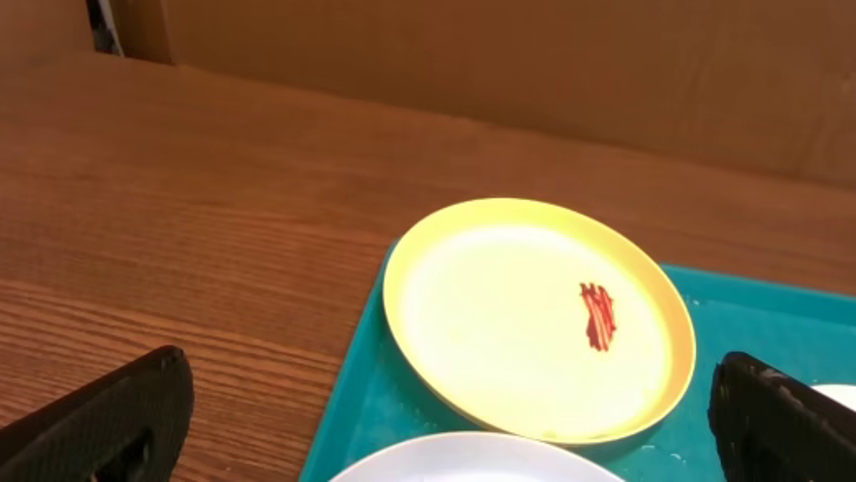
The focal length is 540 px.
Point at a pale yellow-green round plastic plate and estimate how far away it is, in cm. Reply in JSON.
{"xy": [492, 261], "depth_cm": 36.0}
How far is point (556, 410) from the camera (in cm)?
27.9
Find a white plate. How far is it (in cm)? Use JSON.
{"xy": [452, 456], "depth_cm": 23.7}
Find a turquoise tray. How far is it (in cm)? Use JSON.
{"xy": [833, 339], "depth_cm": 36.2}
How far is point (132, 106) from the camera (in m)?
0.531
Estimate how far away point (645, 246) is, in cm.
43.2
